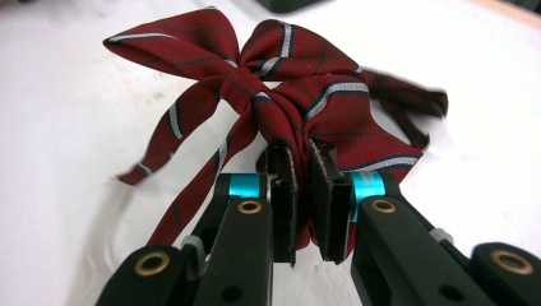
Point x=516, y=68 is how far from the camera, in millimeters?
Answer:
236 mm
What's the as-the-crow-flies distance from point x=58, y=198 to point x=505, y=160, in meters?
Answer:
0.302 m
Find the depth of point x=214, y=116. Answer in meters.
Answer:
0.222 m
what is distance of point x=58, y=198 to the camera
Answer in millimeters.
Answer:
188 mm
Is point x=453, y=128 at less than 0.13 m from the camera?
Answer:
No
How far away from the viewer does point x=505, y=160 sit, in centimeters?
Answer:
18.3 cm
